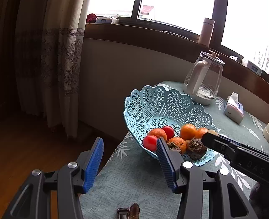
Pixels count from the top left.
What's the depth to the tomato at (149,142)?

20.1 cm

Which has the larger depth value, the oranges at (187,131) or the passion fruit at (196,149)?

the oranges

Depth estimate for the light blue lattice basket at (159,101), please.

32.9 cm

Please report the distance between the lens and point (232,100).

44.9 cm

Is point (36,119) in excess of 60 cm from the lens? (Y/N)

Y

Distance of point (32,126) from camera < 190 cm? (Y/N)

Y

